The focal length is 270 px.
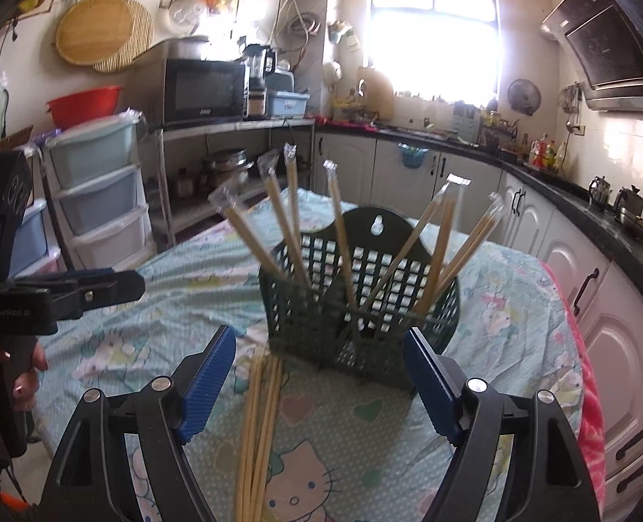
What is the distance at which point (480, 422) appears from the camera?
0.054 meters

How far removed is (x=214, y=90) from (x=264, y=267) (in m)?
0.948

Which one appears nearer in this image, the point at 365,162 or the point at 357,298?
the point at 357,298

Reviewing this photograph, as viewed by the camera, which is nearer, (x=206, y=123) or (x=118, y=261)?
(x=118, y=261)

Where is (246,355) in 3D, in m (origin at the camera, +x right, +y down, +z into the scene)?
(-0.083, 0.105, 0.272)

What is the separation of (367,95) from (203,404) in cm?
220.8

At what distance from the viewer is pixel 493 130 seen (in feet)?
4.866

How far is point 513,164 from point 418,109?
0.968m

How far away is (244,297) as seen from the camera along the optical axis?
356mm

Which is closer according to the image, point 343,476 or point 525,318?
point 343,476

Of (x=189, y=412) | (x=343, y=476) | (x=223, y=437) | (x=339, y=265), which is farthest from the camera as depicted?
(x=339, y=265)

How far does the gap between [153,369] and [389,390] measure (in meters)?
0.257

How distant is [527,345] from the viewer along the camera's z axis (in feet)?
0.914

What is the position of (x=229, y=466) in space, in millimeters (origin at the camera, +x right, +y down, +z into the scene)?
(-77, 173, 163)

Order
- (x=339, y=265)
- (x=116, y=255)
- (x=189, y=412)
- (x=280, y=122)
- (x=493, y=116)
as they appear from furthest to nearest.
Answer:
(x=493, y=116) > (x=280, y=122) > (x=116, y=255) > (x=339, y=265) > (x=189, y=412)

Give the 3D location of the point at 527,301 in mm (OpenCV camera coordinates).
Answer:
(370, 72, 365)

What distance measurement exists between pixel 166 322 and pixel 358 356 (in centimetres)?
24.7

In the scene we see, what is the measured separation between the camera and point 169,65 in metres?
0.594

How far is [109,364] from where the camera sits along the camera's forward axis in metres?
0.223

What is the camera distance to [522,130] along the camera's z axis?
4.486ft

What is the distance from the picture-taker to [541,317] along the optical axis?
1.063ft

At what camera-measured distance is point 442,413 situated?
0.223 ft

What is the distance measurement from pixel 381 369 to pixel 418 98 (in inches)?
84.77
